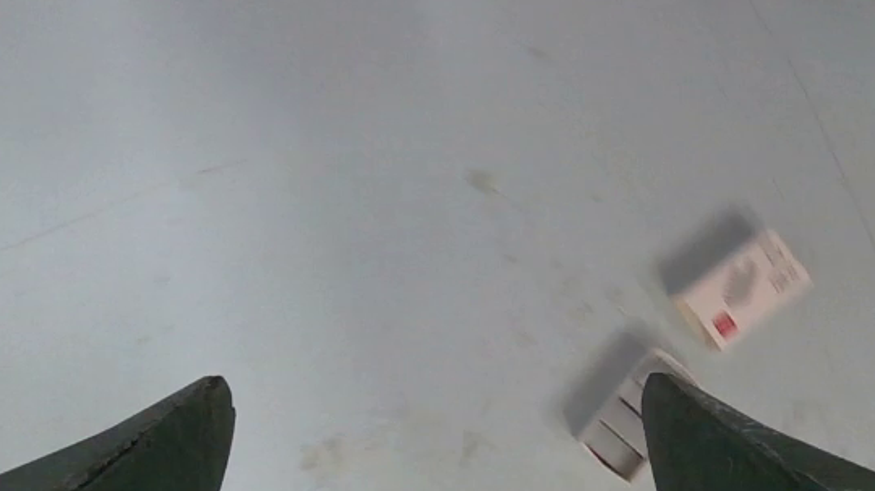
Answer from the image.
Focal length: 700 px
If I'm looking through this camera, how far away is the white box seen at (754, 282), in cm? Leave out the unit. 31.4
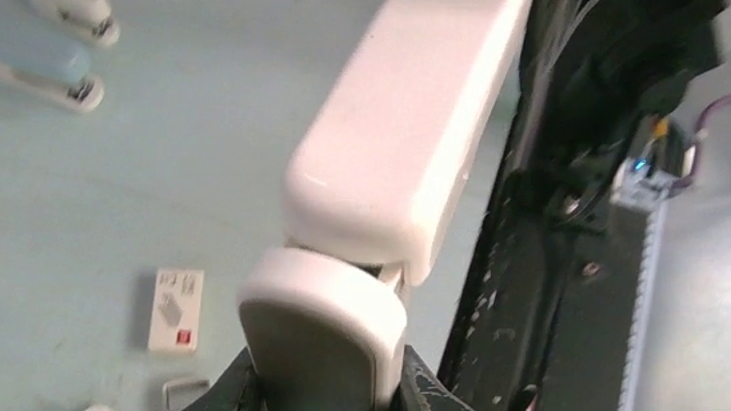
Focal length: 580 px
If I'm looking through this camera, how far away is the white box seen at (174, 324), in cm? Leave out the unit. 37.1
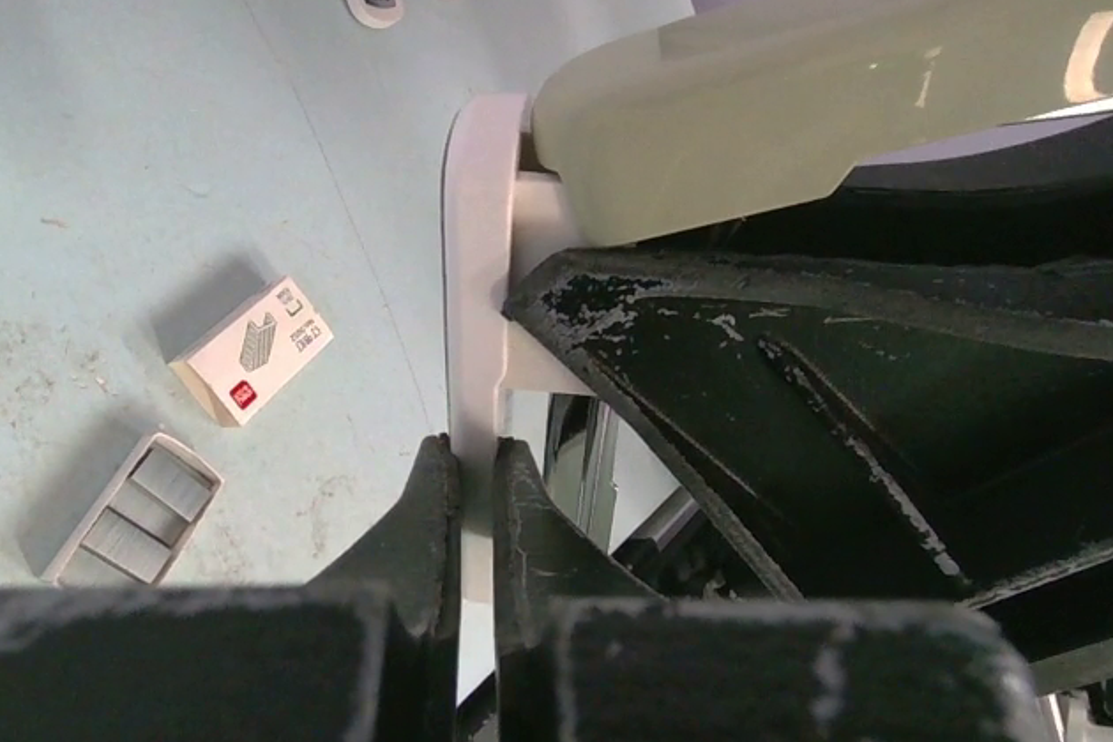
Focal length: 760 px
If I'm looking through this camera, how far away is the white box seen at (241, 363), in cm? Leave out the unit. 27.2
